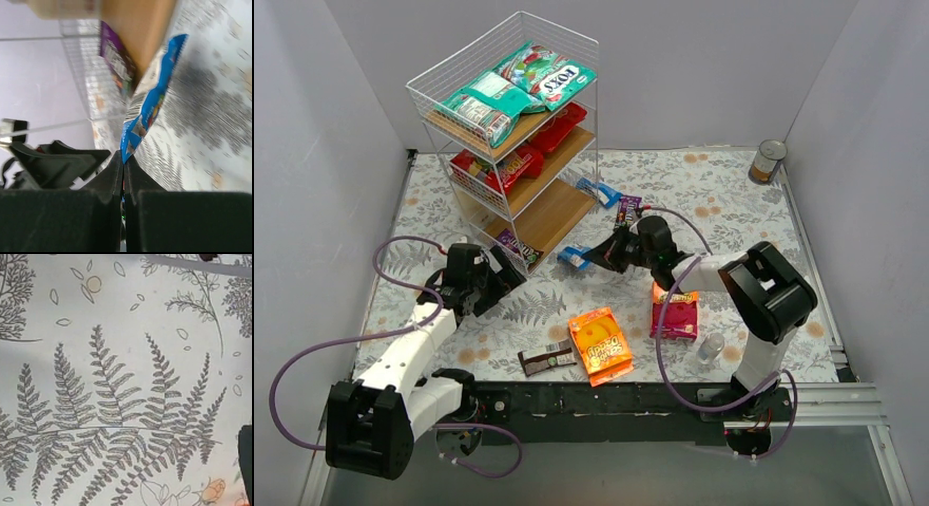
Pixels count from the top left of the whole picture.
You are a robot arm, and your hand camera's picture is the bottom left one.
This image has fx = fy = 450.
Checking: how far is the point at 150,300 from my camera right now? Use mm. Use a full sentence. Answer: The distance between the lens and the point at 150,300 is 217 millimetres.
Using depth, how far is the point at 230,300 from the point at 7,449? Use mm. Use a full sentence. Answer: From the point at 230,300 to the point at 7,449 it is 139 millimetres.
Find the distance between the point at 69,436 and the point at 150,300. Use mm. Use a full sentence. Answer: The 3D distance between the point at 69,436 and the point at 150,300 comes to 76 millimetres.
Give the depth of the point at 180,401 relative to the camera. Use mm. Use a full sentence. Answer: Seen from the camera, the point at 180,401 lies at a depth of 249 millimetres.
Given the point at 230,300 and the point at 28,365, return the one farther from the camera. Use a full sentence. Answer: Between the point at 28,365 and the point at 230,300, the one that lies farther from the camera is the point at 230,300.
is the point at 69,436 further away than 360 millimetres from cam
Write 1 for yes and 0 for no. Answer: 0
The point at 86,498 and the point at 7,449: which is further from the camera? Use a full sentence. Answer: Given the point at 86,498 and the point at 7,449, the farther one from the lens is the point at 86,498.
